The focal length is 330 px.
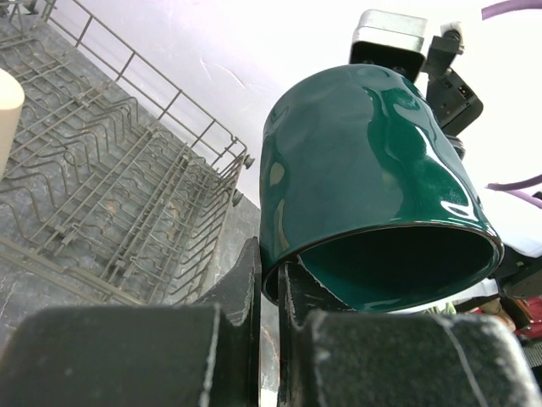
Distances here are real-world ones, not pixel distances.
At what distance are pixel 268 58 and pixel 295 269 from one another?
62.9 centimetres

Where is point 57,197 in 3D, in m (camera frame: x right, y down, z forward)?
(-0.290, -0.010, 0.435)

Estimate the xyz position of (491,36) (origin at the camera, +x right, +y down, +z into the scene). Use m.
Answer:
(0.390, -0.305, 0.594)

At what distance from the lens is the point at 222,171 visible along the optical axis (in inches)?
28.37

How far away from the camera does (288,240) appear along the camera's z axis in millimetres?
113

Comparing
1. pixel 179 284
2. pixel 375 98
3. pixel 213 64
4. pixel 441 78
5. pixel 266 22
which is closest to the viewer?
pixel 375 98

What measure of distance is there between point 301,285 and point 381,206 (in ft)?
0.115

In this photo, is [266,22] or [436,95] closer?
[436,95]

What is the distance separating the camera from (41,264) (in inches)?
14.86

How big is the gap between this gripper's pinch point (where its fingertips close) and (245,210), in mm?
587

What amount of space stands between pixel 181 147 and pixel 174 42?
8.05 inches

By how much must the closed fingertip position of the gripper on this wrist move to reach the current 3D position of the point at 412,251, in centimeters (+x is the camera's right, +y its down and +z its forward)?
(6.9, 0.5, 1.5)

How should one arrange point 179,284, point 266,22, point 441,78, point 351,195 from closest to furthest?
point 351,195, point 441,78, point 179,284, point 266,22

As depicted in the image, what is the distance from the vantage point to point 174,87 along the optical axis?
703 millimetres

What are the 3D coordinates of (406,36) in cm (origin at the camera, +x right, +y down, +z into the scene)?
(7.6, -9.7, 19.0)

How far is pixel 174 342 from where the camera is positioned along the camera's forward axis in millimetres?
33

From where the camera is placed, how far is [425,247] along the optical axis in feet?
0.524

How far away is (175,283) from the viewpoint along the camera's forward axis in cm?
49.4

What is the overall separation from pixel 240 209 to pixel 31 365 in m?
0.690

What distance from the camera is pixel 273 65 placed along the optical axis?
0.658 metres

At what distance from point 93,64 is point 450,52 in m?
0.640

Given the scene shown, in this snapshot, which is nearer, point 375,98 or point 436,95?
point 375,98

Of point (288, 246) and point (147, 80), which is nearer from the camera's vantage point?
point (288, 246)

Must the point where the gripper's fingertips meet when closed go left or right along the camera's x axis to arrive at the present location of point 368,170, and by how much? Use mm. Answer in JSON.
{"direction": "right", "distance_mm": 32}

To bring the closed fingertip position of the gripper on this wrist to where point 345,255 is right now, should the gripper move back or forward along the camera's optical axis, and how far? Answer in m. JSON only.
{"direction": "forward", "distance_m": 0.025}

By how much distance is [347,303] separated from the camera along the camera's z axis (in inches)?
6.36

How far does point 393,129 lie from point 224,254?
0.519m
